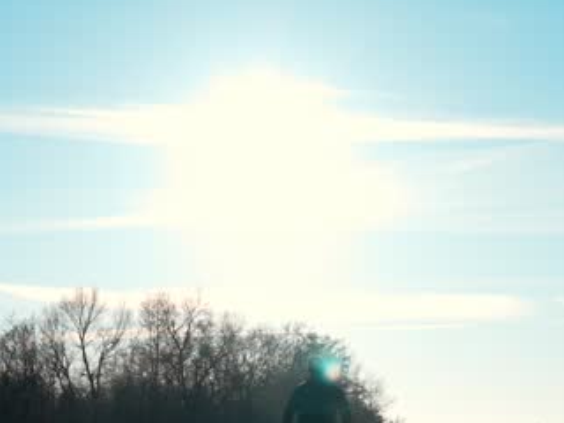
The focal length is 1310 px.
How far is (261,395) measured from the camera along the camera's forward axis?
7543cm

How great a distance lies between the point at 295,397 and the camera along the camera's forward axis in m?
20.5

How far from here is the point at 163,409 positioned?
65801 millimetres

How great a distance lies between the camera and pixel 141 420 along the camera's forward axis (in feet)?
208

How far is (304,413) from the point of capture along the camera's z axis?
20.4m

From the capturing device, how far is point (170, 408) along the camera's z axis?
66.7 m

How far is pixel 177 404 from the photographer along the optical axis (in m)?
69.1
